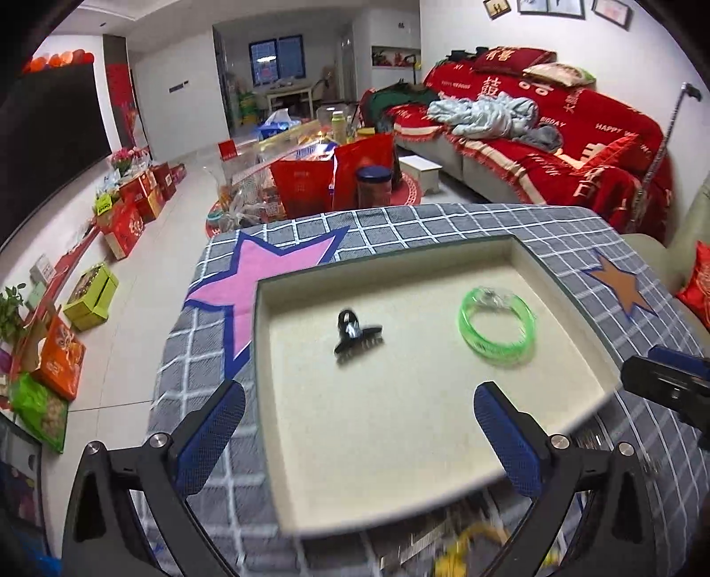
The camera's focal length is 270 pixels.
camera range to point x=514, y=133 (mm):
1095
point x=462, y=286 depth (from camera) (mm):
267
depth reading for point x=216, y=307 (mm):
267
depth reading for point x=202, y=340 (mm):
238
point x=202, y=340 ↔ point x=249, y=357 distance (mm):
61
